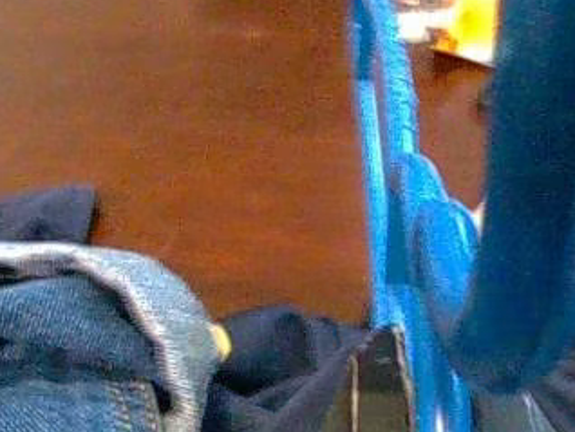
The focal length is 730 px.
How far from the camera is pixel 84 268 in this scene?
18.6 cm

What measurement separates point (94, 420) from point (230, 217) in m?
0.24

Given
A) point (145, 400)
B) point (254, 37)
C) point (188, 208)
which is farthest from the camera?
point (254, 37)

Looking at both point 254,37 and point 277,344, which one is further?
point 254,37

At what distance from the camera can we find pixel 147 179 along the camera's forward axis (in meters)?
0.44

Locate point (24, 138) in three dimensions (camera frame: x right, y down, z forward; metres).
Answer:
(-0.160, -0.046, 0.477)

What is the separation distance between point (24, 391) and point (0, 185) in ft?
0.95

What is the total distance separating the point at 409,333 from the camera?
0.10 metres

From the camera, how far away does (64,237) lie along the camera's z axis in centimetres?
39.4

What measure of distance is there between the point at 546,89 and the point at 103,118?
1.536ft

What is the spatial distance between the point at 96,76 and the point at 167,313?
386 mm

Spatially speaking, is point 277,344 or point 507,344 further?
point 277,344

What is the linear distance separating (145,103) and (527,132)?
0.47 meters

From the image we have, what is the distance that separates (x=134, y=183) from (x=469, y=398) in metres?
0.37

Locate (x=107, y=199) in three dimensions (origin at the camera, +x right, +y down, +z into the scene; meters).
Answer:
(-0.098, -0.008, 0.422)

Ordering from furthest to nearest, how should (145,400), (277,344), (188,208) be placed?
(188,208) > (277,344) > (145,400)

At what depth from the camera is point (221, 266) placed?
374 millimetres

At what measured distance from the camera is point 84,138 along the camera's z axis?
1.552 ft

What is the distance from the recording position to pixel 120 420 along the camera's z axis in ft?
0.56

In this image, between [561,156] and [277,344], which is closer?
[561,156]

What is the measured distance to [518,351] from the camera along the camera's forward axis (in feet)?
0.17

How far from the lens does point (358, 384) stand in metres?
0.09

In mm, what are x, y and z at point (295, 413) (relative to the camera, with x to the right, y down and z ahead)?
(2, 50, 188)
